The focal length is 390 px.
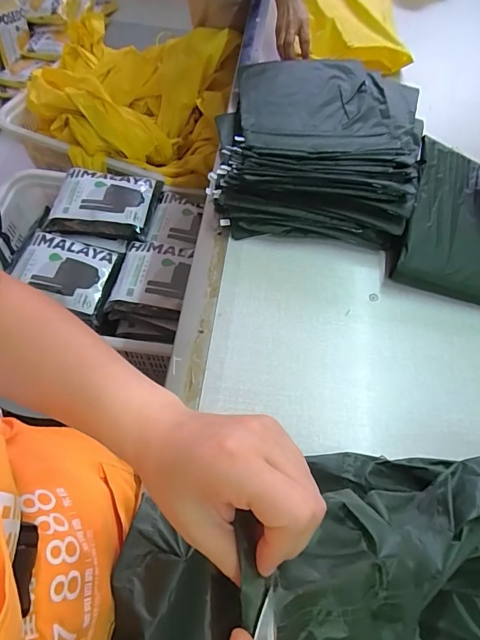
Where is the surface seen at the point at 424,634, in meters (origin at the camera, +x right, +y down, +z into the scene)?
(0.186, 0.317, 0.390)

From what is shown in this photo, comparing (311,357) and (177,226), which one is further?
(177,226)

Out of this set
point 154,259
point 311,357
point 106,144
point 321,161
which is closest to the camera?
point 311,357

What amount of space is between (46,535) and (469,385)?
1.748 feet

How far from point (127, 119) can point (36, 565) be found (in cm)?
130.3

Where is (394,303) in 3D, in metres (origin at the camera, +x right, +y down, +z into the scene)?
(0.236, -0.025, 0.595)

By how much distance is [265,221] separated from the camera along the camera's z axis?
24.52 inches

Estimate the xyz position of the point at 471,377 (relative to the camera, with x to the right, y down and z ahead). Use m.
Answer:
(0.325, 0.081, 0.547)

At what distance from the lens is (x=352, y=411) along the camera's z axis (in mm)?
510

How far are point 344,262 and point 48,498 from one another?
509 millimetres

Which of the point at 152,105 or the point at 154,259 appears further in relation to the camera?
the point at 152,105

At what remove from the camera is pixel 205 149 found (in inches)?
49.84

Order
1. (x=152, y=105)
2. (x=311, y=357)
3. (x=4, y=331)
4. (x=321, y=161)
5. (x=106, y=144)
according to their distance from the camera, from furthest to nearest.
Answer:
(x=152, y=105) > (x=106, y=144) > (x=321, y=161) > (x=311, y=357) > (x=4, y=331)

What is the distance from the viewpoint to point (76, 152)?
4.159ft

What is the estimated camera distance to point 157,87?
1369 mm

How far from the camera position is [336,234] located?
0.627 metres

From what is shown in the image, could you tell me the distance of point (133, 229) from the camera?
111.4 centimetres

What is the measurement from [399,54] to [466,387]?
0.768 m

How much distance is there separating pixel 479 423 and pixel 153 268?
2.684ft

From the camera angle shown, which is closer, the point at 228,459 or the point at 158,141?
the point at 228,459

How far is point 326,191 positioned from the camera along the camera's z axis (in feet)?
1.990

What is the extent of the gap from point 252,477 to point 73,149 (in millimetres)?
1376

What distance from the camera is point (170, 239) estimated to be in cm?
113.6
